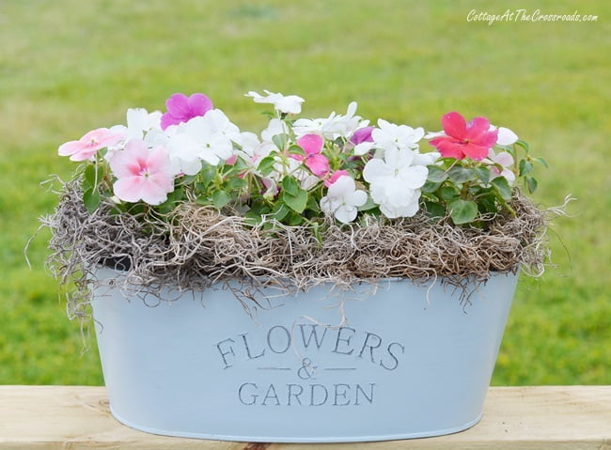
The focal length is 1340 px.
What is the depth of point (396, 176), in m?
0.928
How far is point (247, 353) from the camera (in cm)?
93.2
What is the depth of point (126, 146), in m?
0.919
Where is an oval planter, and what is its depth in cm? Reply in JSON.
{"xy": [303, 363], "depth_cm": 93.4}
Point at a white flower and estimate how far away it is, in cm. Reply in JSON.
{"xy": [200, 141], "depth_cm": 93.6}
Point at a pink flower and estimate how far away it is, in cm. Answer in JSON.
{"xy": [464, 137], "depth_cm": 94.3}
